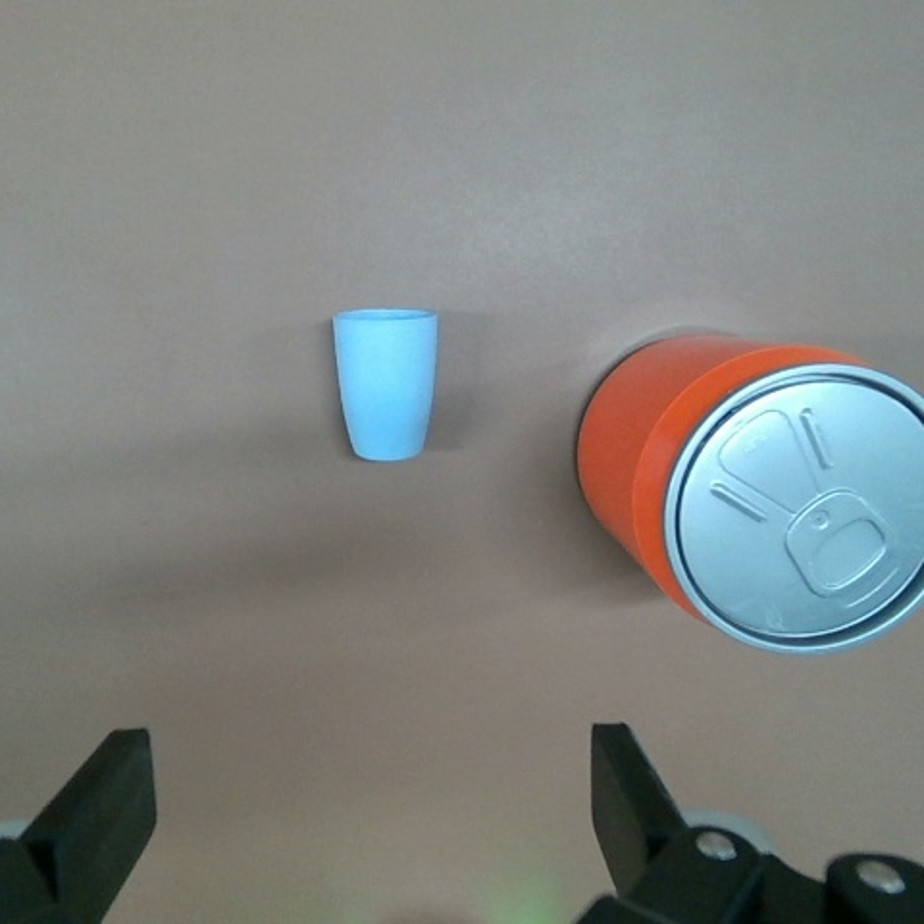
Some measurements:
Operator: What planar nudge makes the fingers point straight at the grey pull-tab lid @ column 765, row 491 in inches? No need to be exact. Reply in plain English.
Robot: Correction is 8 inches to the right and 1 inch up.
Operator: Does the TCP fall short of the grey pull-tab lid @ column 765, row 491 after 20 inches along its heading? (yes/no)
Robot: No
